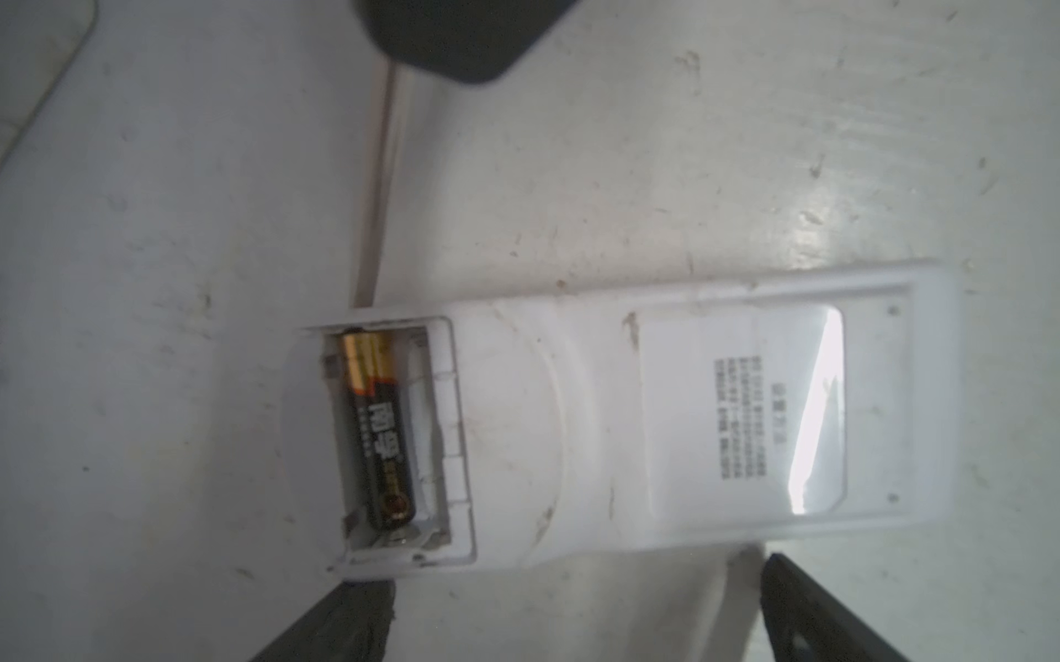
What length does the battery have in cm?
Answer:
4.1 centimetres
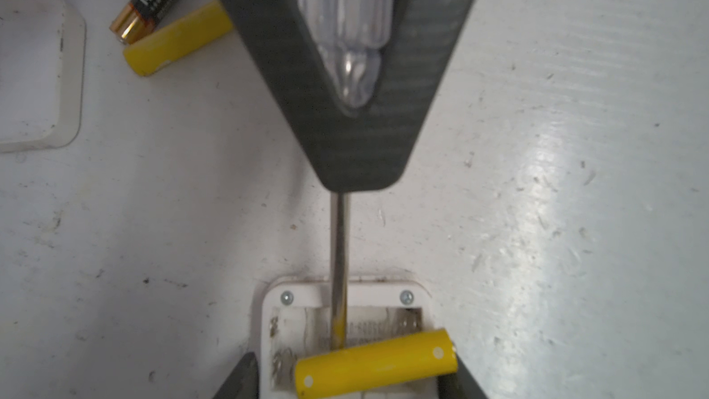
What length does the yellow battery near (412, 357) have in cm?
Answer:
4.4 centimetres
